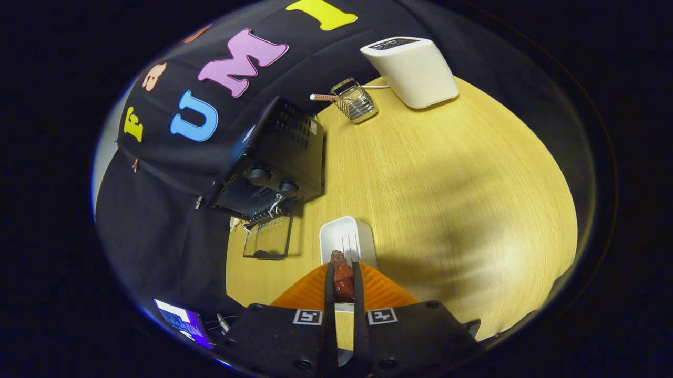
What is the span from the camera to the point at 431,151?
24.1 cm

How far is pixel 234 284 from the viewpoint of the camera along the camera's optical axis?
0.529 meters

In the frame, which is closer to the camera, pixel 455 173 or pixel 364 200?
pixel 455 173

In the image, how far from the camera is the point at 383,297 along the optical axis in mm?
80

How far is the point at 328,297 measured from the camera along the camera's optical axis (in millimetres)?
83

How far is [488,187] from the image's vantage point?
0.548ft

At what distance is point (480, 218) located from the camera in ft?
0.536

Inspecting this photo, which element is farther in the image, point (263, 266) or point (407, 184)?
point (263, 266)

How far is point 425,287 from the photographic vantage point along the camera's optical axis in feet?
0.565

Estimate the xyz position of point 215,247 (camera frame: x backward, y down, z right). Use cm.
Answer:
(-88.8, 40.1, -85.2)

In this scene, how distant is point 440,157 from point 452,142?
1.57 inches

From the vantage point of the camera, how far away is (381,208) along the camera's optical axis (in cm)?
26.3

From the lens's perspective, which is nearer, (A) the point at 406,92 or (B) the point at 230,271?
(A) the point at 406,92

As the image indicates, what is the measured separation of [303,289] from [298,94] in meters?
0.755

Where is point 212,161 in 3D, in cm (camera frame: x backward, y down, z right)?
(-79.8, -23.4, -77.4)

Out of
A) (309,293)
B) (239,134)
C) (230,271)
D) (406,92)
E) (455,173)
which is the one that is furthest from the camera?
(239,134)

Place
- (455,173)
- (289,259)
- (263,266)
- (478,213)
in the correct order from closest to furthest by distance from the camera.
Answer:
(478,213), (455,173), (289,259), (263,266)

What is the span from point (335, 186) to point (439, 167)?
0.669 ft

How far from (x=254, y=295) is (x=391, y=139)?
0.611 metres

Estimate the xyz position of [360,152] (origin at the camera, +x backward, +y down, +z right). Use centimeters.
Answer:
(-34.3, -10.3, 3.9)

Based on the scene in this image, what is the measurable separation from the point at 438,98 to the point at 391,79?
0.318 feet

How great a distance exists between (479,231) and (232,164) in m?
0.397

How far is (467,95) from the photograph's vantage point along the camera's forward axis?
0.710 feet
